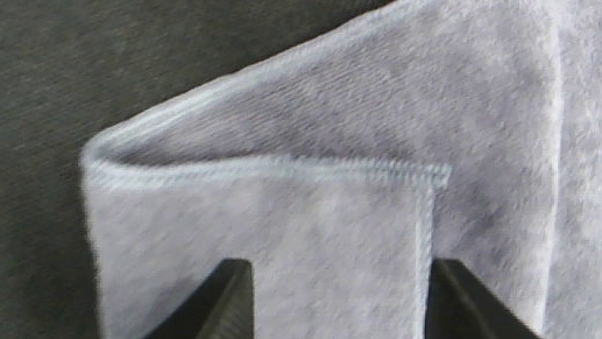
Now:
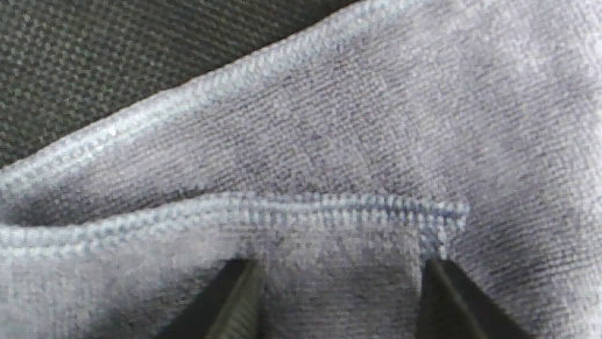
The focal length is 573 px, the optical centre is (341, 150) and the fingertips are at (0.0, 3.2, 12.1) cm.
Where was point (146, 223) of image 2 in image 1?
[207, 173]
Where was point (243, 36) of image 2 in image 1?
[283, 35]
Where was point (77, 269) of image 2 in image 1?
[156, 202]
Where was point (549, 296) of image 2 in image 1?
[507, 235]
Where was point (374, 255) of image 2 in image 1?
[378, 205]
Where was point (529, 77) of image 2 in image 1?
[496, 69]
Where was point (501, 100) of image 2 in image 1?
[476, 87]
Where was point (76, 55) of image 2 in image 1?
[161, 46]
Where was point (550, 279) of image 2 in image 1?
[508, 221]
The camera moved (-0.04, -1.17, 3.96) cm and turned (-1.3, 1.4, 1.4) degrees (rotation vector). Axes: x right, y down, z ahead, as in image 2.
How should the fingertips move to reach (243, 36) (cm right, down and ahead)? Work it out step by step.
In image 1: (283, 35)
Lens distortion: small
Corrected for the turn = (283, 35) rotated by (1.3, -1.4, -1.4) degrees = (266, 23)
Shift in x = 266 - 243 = 23 px
Pixels from centre = 266 - 341 = -75 px
Depth = (focal length * move right - pixels from centre * move ahead) / shift = (573 * (-0.04) - (-75) * 3.96) / 23 = (-22.92 - (-297)) / 23 = 274.08 / 23 = 11.9 cm
Right of the camera = (x - centre x) * depth / focal length = (243 - 341) * 11.9 / 573 = -2.0 cm
Down from the camera = (y - centre y) * depth / focal length = (36 - 150) * 11.9 / 573 = -2.4 cm
Offset = (right, down, depth) - fingertips = (-2.0, -2.4, 11.9) - (0.0, 3.2, 12.1) = (-2.0, -5.6, -0.2) cm
Would closing now pinch that exact spot? no
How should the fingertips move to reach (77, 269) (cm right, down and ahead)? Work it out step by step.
In image 1: (156, 202)
Lens distortion: small
Corrected for the turn = (156, 202) rotated by (1.3, -1.4, -1.4) degrees = (142, 194)
Shift in y = 194 - 269 = -75 px
Pixels from centre = 194 - 150 = 44 px
Depth = (focal length * move down - pixels from centre * move ahead) / shift = (573 * (-1.17) - 44 * 3.96) / (-75) = (-670.41 - 174.24) / (-75) = -844.65 / (-75) = 11.3 cm
Right of the camera = (x - centre x) * depth / focal length = (77 - 341) * 11.3 / 573 = -5.2 cm
Down from the camera = (y - centre y) * depth / focal length = (269 - 150) * 11.3 / 573 = 2.3 cm
Offset = (right, down, depth) - fingertips = (-5.2, 2.3, 11.3) - (0.0, 3.2, 12.1) = (-5.2, -0.9, -0.8) cm
Would closing now pinch that exact spot? no
